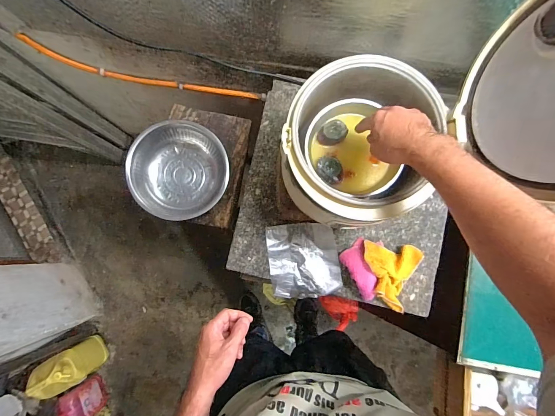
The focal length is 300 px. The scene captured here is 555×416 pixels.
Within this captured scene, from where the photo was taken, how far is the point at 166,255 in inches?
55.73

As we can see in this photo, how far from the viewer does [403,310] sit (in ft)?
2.124

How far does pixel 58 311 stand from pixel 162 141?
84.5 cm

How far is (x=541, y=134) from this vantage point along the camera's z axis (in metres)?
0.399

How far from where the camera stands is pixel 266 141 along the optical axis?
69.2 cm

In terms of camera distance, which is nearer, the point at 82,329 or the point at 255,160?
the point at 255,160

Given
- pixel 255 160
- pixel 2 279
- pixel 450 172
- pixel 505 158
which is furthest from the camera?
pixel 2 279

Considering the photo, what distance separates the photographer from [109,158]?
1355 mm

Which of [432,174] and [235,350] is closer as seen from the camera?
[432,174]

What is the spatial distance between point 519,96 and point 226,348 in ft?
1.753

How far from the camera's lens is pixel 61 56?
2.651 feet

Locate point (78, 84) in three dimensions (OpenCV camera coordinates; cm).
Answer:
(-74.1, -45.6, 107.7)

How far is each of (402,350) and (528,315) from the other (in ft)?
4.437

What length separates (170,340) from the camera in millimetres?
1375

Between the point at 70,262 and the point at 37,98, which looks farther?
the point at 70,262

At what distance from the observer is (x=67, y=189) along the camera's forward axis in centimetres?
144.1

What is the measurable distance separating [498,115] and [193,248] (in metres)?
1.279

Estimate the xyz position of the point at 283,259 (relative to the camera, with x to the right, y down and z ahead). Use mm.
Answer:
(12, 115, 654)

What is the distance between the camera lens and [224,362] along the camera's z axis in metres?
0.431

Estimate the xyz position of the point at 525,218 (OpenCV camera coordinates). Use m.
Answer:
(0.232, 0.011, 0.293)

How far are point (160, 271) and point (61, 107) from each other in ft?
2.594

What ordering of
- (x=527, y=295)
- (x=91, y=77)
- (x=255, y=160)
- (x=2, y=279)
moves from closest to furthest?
(x=527, y=295), (x=255, y=160), (x=2, y=279), (x=91, y=77)

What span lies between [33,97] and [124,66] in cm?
33.5
